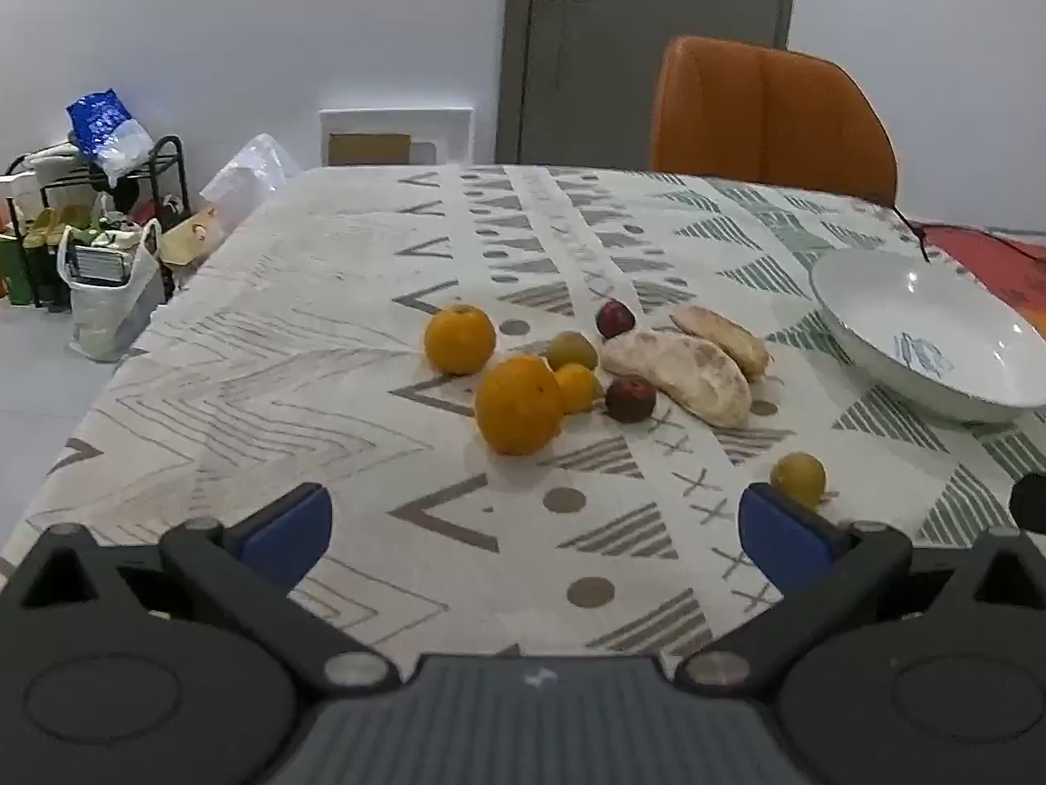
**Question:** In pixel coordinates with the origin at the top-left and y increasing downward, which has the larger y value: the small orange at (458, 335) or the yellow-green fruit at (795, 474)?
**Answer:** the yellow-green fruit

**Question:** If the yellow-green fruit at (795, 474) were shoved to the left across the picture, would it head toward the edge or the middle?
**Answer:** the middle

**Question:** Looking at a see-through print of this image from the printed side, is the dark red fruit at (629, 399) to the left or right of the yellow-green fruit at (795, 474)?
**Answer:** left

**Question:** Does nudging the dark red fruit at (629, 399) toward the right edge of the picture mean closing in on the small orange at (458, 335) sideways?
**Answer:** no

